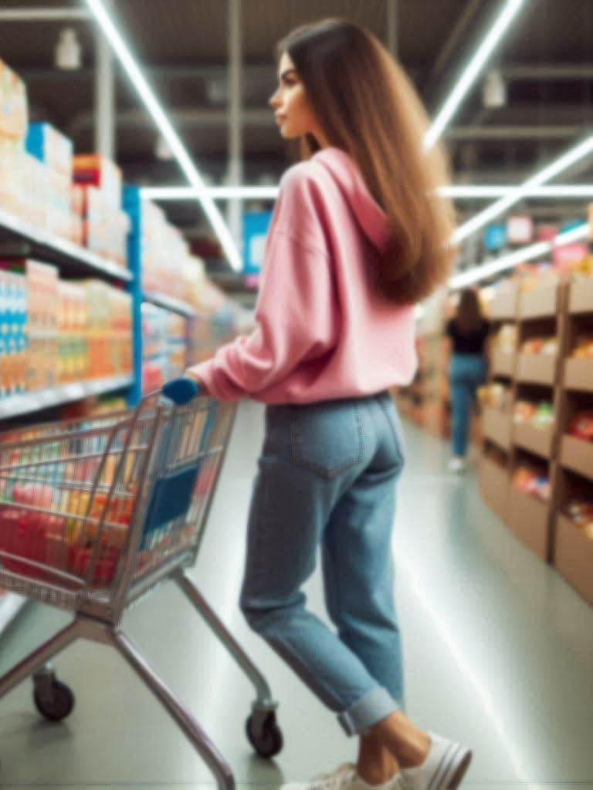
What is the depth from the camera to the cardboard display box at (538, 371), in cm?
491.4
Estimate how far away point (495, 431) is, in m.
6.014
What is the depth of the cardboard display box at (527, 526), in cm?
464.1
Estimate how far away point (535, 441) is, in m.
4.842
